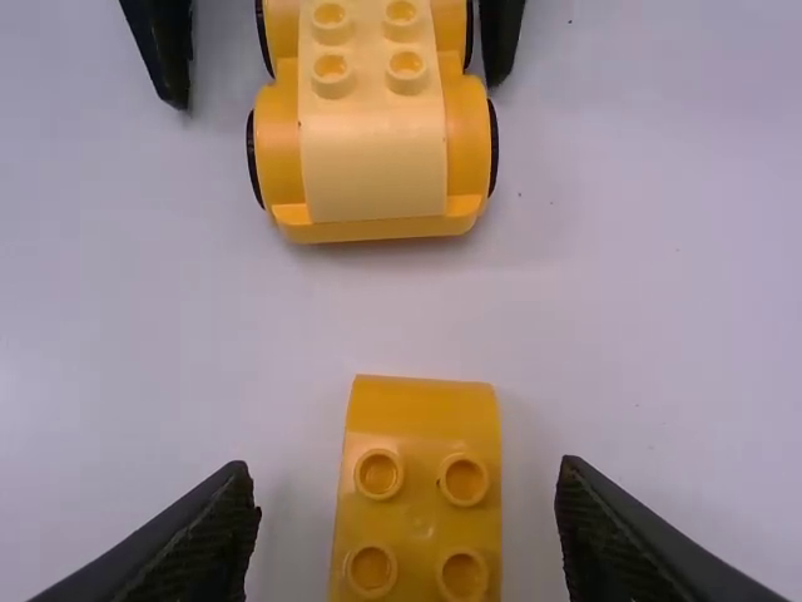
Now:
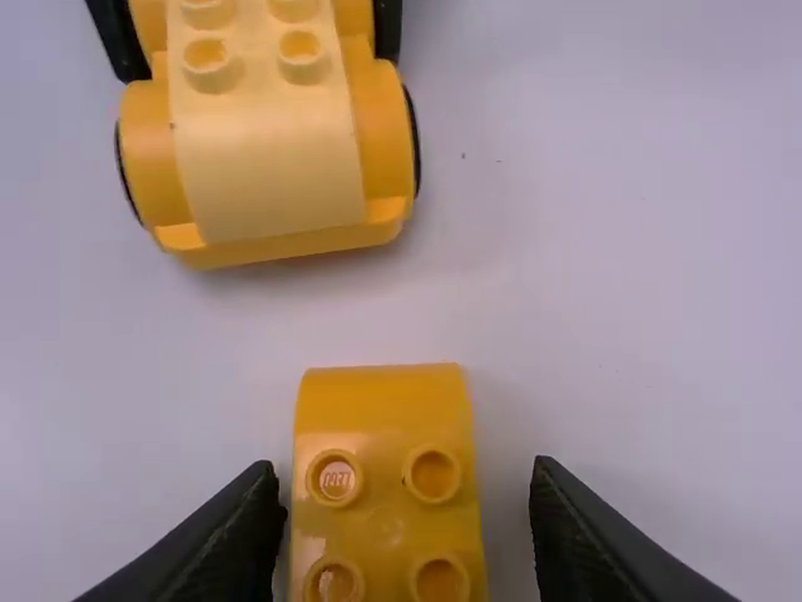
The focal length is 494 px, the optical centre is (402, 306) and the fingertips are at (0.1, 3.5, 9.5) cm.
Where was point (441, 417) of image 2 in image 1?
[476, 430]
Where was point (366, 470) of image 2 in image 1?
[406, 470]
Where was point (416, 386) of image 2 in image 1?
[455, 401]
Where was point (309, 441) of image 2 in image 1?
[358, 439]
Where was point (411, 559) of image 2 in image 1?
[439, 552]
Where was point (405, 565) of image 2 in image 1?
[433, 556]
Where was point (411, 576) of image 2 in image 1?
[438, 566]
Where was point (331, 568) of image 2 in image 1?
[369, 554]
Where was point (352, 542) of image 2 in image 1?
[389, 532]
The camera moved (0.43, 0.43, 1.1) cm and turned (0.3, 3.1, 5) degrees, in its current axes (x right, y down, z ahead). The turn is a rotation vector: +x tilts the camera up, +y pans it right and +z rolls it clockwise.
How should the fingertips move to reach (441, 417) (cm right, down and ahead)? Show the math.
Match in image 1: (476, 430)
Lens distortion: small
With the camera's turn undone = (476, 430) rotated by (-0.3, -3.1, -5) degrees = (460, 426)
Parallax in x = 460 - 441 = 19 px
Pixels from centre = 460 - 402 = 58 px
Depth = (focal length * move right - pixels from centre * move ahead) / parallax = (494 * 0.43 - 58 * 1.1) / 19 = (212.42 - 63.8) / 19 = 148.62 / 19 = 7.8 cm
Right of the camera = (x - centre x) * depth / focal length = (441 - 402) * 7.8 / 494 = 0.6 cm
Down from the camera = (y - centre y) * depth / focal length = (417 - 306) * 7.8 / 494 = 1.8 cm
From the fingertips = (right, down, depth) - fingertips = (0.6, 1.8, 7.8) - (0.1, 3.5, 9.5) = (0.5, -1.7, -1.7) cm
Between the fingers? no
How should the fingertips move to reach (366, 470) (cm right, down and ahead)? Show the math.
Match in image 1: (406, 470)
Lens distortion: small
With the camera's turn undone = (406, 470) rotated by (-0.3, -3.1, -5) degrees = (394, 473)
Parallax in x = 394 - 366 = 28 px
Pixels from centre = 394 - 402 = -8 px
Depth = (focal length * move right - pixels from centre * move ahead) / parallax = (494 * 0.43 - (-8) * 1.1) / 28 = (212.42 - (-8.8)) / 28 = 221.22 / 28 = 7.9 cm
Right of the camera = (x - centre x) * depth / focal length = (366 - 402) * 7.9 / 494 = -0.6 cm
Down from the camera = (y - centre y) * depth / focal length = (470 - 306) * 7.9 / 494 = 2.6 cm
From the fingertips = (right, down, depth) - fingertips = (-0.6, 2.6, 7.9) - (0.1, 3.5, 9.5) = (-0.7, -0.9, -1.6) cm
Between the fingers? maybe
